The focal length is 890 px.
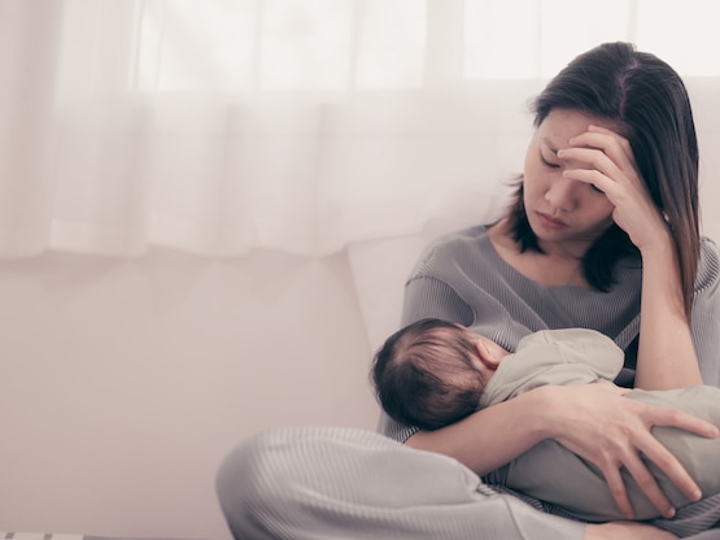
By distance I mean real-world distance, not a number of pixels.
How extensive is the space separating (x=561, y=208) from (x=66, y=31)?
101 centimetres

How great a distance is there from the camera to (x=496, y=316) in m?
1.46

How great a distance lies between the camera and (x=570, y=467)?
1118mm

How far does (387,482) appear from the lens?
965 millimetres

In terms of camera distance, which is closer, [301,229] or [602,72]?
[602,72]

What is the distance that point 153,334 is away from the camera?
5.74 feet

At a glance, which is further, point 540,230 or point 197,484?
point 197,484

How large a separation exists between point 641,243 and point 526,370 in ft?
1.06

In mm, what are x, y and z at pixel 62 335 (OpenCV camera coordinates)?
(-581, 128, 1755)

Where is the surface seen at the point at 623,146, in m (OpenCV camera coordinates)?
(0.41, -0.19, 1.39)

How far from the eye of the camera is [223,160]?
5.69 ft

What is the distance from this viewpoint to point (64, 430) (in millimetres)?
1734

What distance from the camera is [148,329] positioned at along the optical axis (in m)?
1.75

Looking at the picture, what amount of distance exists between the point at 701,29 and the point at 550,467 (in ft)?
3.24

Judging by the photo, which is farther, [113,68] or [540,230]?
[113,68]

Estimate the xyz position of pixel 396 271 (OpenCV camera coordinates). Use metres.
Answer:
(0.07, 0.00, 1.69)

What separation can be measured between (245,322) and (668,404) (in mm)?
881

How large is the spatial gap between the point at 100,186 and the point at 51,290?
0.23m

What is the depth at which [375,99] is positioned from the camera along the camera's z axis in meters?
1.72

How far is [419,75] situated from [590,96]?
0.42 metres

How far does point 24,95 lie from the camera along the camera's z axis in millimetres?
1715
